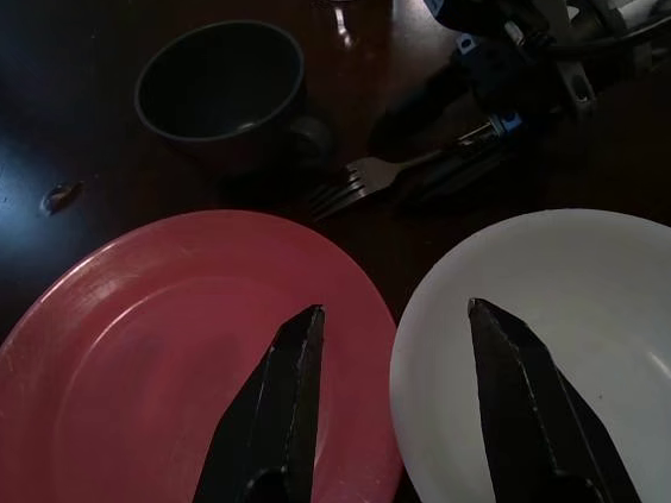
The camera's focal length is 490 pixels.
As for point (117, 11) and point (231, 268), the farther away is point (117, 11).
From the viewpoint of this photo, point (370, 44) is 377 mm away.
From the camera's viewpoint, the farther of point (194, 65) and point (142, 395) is point (194, 65).
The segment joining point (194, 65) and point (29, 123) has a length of 166 mm.
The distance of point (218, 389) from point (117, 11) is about 372 mm.
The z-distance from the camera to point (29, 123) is 379 mm.
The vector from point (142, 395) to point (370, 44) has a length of 292 mm.
